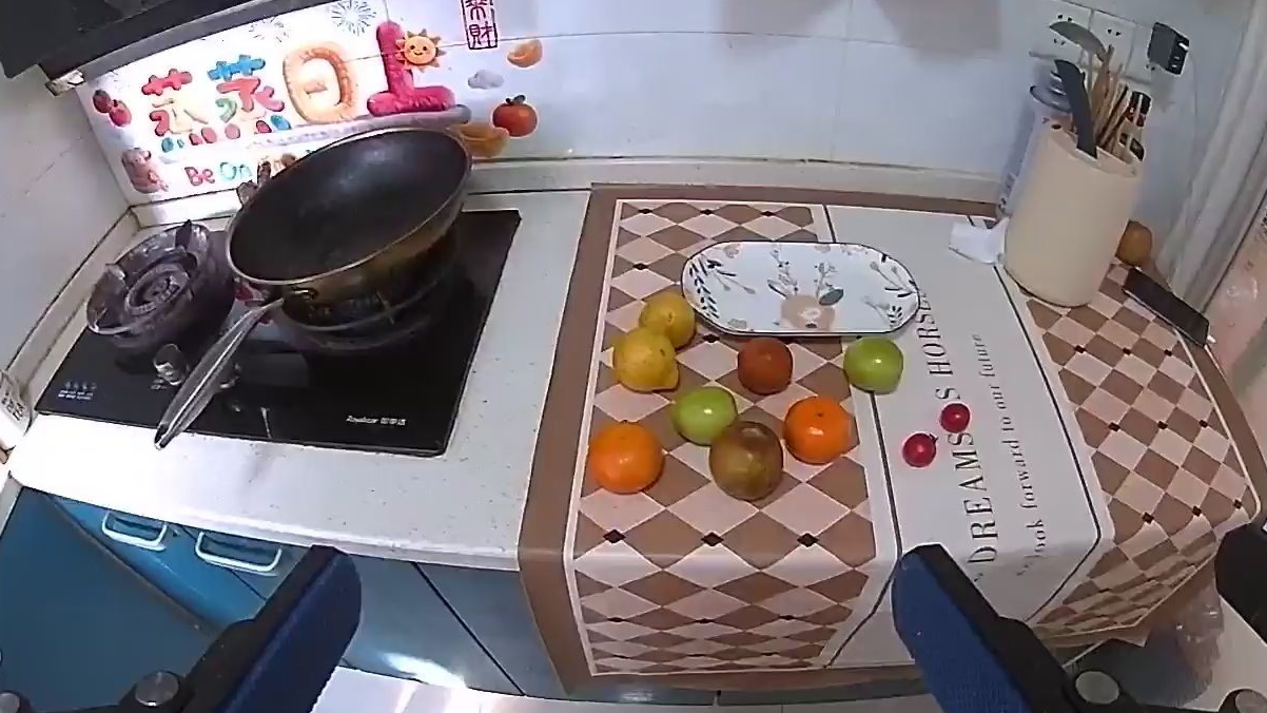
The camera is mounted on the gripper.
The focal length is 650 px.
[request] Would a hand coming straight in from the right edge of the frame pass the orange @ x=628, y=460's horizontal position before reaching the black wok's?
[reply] yes
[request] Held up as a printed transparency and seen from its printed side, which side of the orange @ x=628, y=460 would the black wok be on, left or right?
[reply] left
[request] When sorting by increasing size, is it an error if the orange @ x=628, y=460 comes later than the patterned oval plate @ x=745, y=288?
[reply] yes
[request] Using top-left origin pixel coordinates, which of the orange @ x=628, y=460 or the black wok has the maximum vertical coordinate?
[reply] the orange
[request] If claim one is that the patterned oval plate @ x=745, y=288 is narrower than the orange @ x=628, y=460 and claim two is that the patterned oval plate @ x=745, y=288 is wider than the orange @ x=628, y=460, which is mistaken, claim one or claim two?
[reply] claim one
